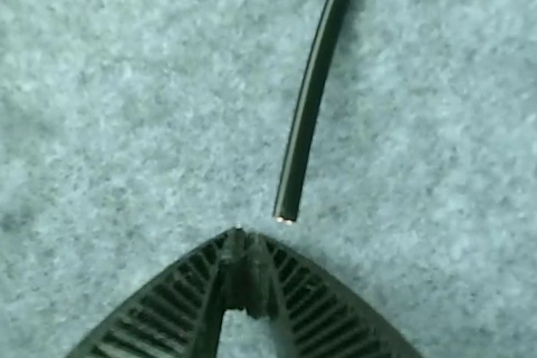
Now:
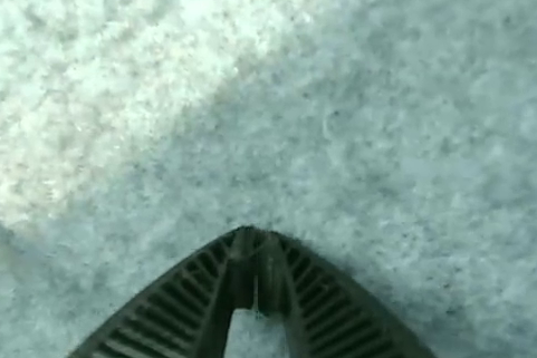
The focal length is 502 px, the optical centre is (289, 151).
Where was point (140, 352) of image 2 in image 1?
on the gripper
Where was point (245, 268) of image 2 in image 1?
on the gripper
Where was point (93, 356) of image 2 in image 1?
on the gripper
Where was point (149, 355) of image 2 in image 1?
on the gripper
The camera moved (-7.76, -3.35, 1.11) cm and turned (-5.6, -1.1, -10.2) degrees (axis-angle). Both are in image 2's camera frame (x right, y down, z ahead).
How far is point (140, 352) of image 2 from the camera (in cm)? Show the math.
In image 1: it moves with the camera, so can't triangulate
Depth by eye ≈ 8.4 cm
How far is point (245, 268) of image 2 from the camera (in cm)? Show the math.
In image 1: it moves with the camera, so can't triangulate
Depth by eye ≈ 10.8 cm
